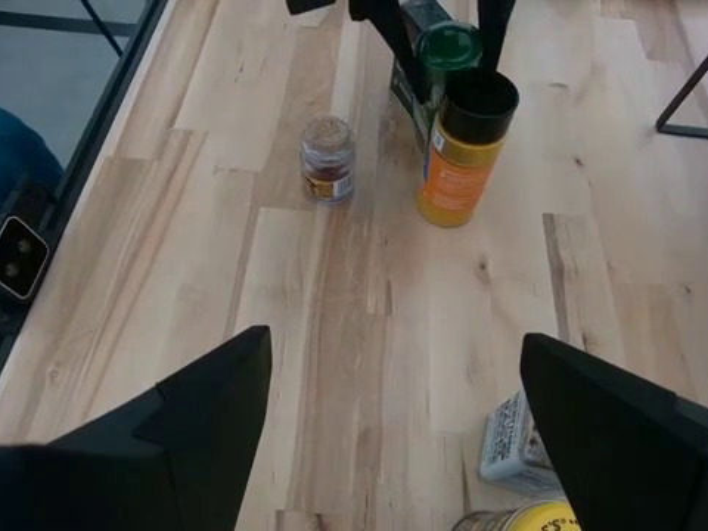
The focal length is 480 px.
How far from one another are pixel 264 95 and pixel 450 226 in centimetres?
21.1

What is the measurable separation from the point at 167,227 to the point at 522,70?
364mm

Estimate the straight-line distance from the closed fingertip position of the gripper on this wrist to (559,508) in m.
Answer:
0.123

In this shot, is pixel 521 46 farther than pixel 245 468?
Yes

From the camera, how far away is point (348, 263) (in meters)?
0.354

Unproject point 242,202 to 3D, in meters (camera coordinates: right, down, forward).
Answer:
(-0.088, -0.049, 0.377)

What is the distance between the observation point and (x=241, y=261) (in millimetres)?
350

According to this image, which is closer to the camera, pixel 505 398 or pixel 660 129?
pixel 505 398

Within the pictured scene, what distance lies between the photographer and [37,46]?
158.2 cm

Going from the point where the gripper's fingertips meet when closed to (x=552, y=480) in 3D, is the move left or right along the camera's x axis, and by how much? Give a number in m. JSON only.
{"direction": "right", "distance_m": 0.085}

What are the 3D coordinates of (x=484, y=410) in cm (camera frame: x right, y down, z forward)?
(8.4, 9.3, 30.5)

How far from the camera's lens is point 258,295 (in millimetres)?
338

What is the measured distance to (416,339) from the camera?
1.071ft

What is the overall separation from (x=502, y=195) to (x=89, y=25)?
1.798 m

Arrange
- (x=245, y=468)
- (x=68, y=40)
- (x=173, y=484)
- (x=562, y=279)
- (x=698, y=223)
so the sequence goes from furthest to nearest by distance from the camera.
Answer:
(x=68, y=40) → (x=698, y=223) → (x=562, y=279) → (x=245, y=468) → (x=173, y=484)

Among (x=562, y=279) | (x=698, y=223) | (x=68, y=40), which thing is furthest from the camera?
(x=68, y=40)

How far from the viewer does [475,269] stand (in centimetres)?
35.6

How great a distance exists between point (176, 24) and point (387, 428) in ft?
1.442

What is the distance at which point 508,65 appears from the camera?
471 mm

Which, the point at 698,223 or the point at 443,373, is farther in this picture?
the point at 698,223

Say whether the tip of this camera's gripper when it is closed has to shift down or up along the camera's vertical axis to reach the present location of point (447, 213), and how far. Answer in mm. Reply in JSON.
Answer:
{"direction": "up", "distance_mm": 58}

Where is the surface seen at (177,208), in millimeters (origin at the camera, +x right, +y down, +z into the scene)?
(-137, -44, 371)

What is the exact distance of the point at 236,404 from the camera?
0.081 metres

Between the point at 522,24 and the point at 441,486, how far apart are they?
464mm

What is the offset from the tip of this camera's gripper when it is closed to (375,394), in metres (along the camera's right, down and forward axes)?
(0.003, 0.064, 0.198)

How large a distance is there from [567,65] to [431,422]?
38.2 centimetres

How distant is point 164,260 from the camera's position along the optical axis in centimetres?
34.8
